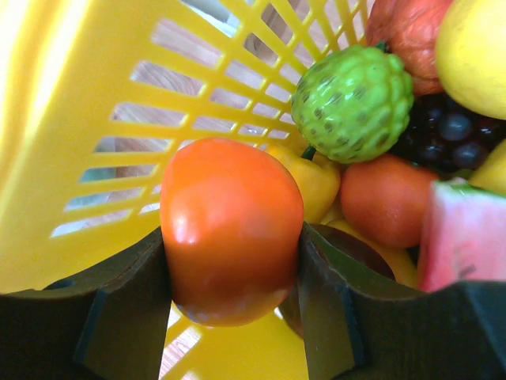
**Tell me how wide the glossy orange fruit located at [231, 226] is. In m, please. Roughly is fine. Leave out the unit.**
0.05

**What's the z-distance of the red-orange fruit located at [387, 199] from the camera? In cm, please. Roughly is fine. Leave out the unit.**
21

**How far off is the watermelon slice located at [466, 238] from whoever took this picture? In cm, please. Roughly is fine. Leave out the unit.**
13

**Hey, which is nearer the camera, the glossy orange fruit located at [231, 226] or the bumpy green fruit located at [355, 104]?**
glossy orange fruit

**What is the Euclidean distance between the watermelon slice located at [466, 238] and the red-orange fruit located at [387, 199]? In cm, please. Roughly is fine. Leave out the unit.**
8

